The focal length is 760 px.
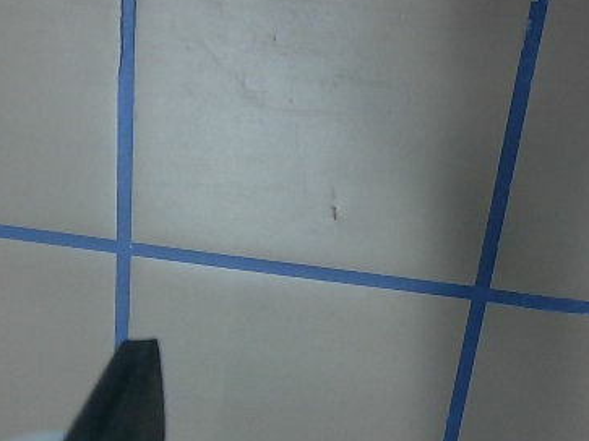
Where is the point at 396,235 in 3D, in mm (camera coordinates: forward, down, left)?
(487, 10, -66)

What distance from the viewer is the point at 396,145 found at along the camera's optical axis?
0.46m

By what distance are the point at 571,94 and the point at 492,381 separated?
8.06 inches

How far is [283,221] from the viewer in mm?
492

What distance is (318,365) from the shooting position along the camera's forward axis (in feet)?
1.75

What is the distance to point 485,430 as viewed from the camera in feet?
1.76

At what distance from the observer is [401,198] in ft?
1.56

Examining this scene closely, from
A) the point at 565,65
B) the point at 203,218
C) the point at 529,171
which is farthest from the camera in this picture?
the point at 203,218

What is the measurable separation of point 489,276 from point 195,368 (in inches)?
8.40

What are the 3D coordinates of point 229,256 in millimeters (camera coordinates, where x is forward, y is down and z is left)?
(507, 24, 43)

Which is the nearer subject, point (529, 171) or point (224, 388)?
point (529, 171)

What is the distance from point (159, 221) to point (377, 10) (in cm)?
19.6

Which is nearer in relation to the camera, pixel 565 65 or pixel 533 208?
pixel 565 65

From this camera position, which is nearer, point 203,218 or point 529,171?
point 529,171

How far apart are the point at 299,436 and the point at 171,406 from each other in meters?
0.10

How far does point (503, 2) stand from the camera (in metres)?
0.42

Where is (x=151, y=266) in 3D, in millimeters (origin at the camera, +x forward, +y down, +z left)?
(516, 30, 95)

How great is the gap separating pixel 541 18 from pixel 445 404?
270 mm

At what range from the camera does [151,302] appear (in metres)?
0.53

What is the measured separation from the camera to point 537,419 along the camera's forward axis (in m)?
0.53

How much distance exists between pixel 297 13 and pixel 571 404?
1.057ft

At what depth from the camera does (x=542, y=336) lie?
503 mm

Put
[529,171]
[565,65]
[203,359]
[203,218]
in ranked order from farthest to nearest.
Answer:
1. [203,359]
2. [203,218]
3. [529,171]
4. [565,65]
